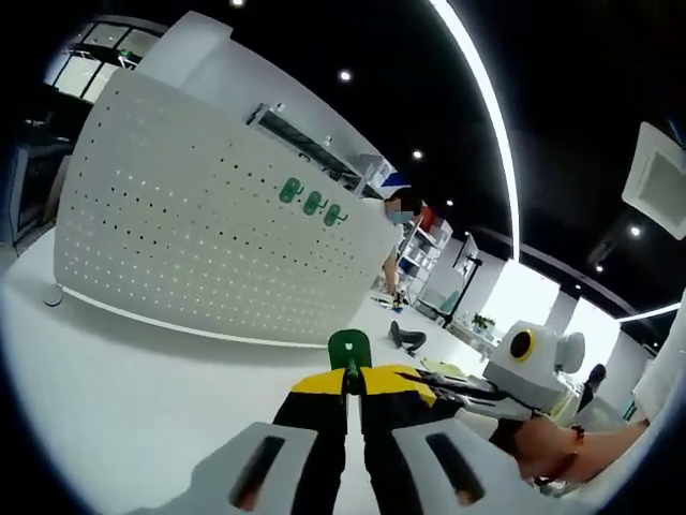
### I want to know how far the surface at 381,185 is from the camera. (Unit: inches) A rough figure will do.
123

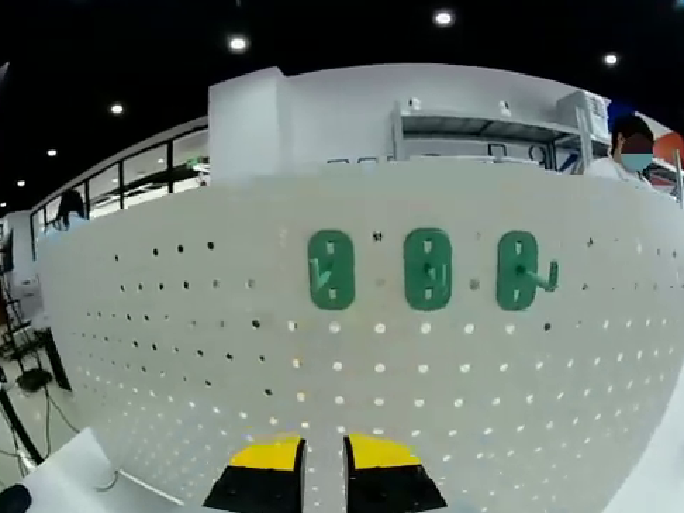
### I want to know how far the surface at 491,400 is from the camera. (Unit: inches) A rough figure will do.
6

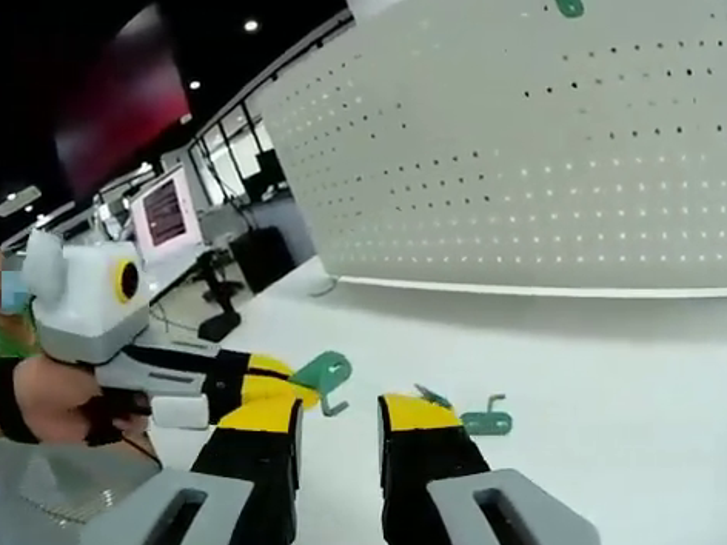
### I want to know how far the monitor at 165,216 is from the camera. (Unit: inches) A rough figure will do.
31

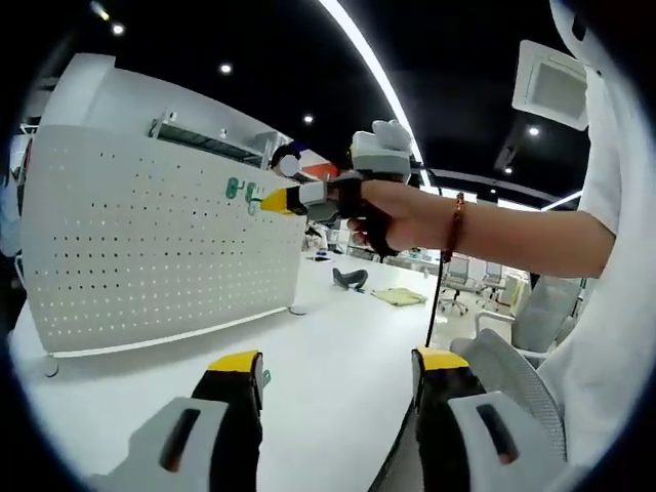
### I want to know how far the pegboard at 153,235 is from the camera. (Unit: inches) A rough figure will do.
11

